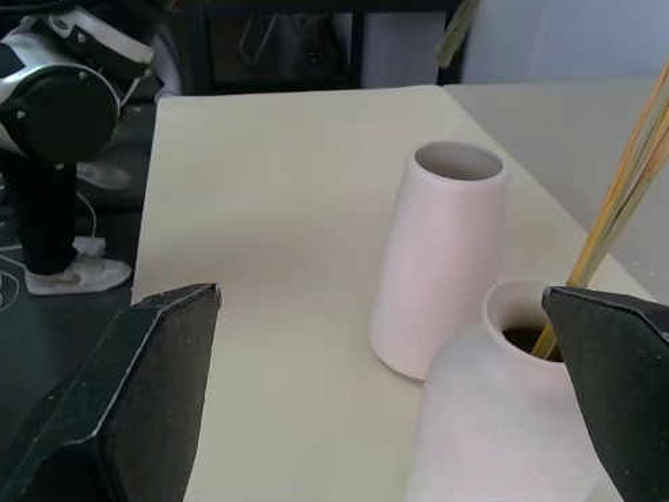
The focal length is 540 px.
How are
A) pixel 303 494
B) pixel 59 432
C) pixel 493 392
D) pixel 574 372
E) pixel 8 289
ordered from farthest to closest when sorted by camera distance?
pixel 8 289, pixel 303 494, pixel 493 392, pixel 574 372, pixel 59 432

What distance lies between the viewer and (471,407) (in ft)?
0.692

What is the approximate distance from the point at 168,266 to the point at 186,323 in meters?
0.363

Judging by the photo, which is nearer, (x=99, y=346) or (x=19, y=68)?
(x=99, y=346)

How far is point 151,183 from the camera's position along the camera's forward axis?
1.763 feet

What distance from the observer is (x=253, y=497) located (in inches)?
10.90

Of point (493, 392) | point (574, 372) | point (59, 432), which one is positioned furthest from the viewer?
point (493, 392)

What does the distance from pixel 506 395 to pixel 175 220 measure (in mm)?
365

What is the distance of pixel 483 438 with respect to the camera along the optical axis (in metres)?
0.211

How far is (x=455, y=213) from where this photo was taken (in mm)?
286

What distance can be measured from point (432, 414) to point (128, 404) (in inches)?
7.68

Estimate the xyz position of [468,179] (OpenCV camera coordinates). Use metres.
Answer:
(0.079, -0.042, 0.313)

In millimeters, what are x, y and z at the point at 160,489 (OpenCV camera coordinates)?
(-23, 32, 71)

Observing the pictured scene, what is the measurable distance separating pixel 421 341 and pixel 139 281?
8.85 inches

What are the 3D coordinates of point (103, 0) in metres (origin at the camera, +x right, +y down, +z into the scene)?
(-0.132, -0.143, 0.304)

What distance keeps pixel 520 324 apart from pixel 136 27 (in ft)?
0.897

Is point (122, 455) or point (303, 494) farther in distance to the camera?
point (303, 494)

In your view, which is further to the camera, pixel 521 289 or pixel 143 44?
pixel 143 44

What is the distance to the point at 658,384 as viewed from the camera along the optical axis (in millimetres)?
71

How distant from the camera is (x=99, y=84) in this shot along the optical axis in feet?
1.034

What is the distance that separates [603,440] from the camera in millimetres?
85

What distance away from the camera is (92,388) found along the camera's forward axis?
0.207 ft
